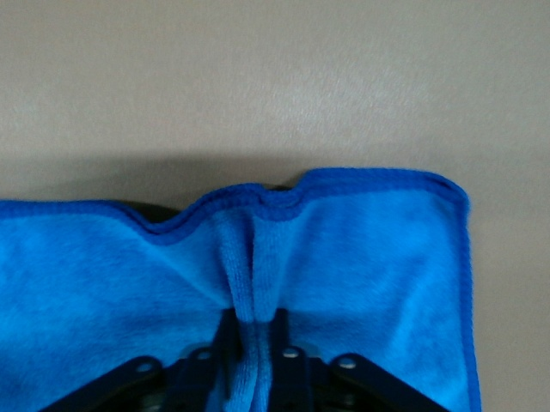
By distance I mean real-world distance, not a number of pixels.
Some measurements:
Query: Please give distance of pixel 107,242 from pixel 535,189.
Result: 19cm
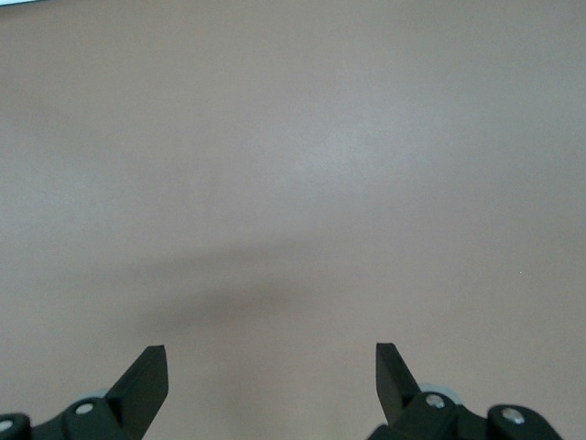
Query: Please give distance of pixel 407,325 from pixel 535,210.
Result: 31cm
